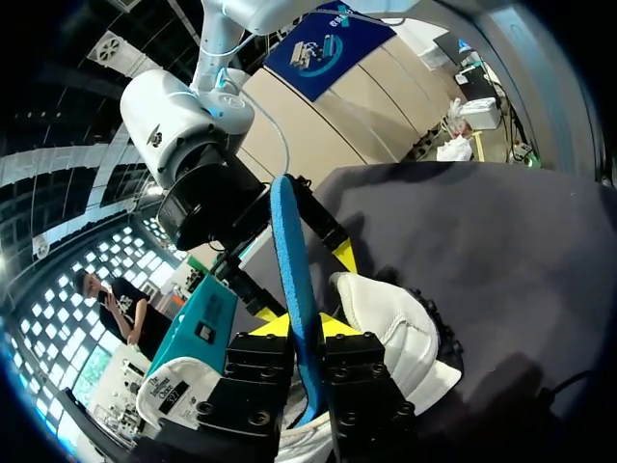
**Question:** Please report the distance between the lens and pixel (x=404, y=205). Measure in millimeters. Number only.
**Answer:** 316

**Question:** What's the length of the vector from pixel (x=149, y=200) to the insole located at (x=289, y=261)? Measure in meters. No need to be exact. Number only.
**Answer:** 7.84

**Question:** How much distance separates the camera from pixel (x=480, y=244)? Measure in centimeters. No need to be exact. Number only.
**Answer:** 16

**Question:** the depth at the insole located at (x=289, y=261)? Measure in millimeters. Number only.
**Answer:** 101

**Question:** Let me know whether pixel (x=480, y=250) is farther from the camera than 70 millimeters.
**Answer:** yep

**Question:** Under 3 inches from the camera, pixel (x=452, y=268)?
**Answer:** nope

